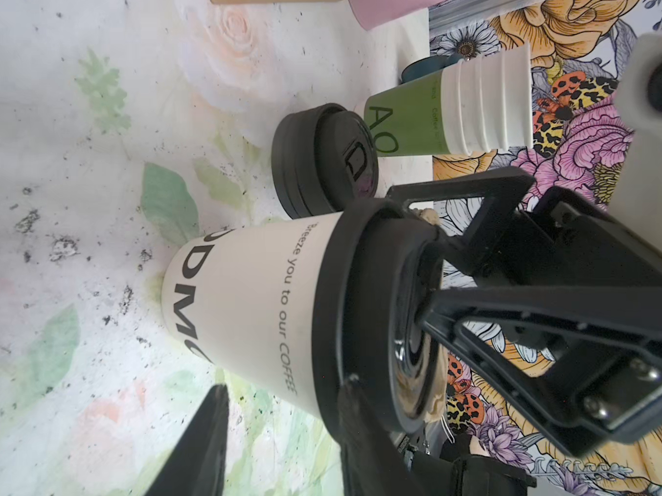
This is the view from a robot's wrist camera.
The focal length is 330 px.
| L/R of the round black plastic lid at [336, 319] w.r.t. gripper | right |
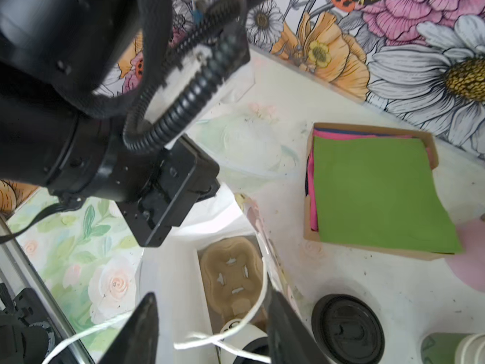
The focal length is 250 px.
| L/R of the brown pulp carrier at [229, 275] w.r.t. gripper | right |
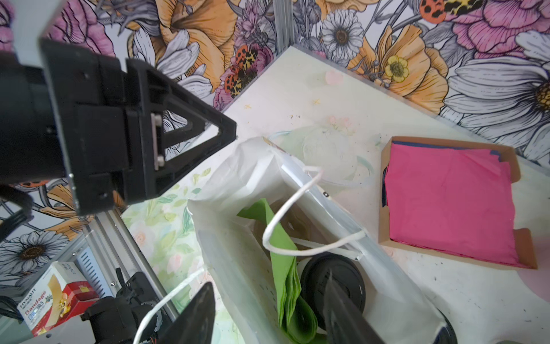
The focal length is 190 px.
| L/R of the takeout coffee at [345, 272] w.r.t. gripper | right |
